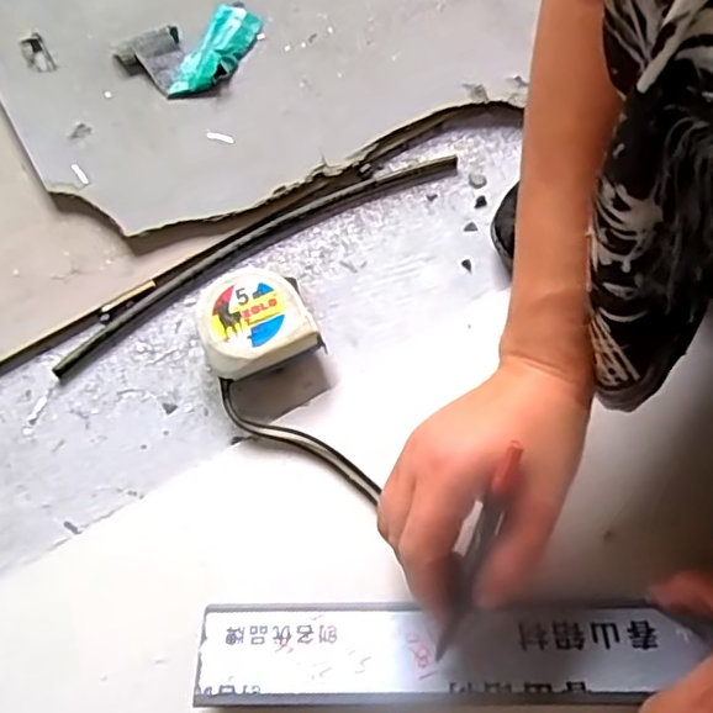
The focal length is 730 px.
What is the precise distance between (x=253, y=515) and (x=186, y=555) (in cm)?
4.4

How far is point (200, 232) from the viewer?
0.510 meters

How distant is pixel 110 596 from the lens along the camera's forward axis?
1.375 ft

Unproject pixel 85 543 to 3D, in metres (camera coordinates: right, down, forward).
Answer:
(-0.160, 0.110, 0.433)

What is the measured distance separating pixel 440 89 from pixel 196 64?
188mm

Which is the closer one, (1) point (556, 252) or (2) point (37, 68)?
(1) point (556, 252)

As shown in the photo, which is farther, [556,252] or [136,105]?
[136,105]

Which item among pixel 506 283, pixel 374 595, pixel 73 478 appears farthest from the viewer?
pixel 506 283

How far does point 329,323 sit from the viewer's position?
490 millimetres

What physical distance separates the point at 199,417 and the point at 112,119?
0.797 feet

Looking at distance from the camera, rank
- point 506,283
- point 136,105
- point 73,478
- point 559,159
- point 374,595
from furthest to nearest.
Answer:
point 136,105 → point 506,283 → point 73,478 → point 374,595 → point 559,159

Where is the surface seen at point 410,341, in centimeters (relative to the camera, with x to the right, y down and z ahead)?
(3.5, -1.0, 48.6)

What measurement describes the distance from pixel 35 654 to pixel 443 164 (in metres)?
0.409

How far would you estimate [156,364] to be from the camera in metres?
0.480

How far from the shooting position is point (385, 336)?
488 millimetres

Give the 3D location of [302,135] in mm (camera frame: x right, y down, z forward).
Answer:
(-39, -162, 536)

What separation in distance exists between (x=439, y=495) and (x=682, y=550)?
174mm

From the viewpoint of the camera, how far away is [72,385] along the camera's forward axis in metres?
0.474

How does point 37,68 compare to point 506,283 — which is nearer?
point 506,283

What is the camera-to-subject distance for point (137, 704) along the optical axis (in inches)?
15.53

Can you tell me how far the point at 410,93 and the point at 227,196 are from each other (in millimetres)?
162

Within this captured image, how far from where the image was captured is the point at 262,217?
51.6 cm

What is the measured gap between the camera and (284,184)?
519mm
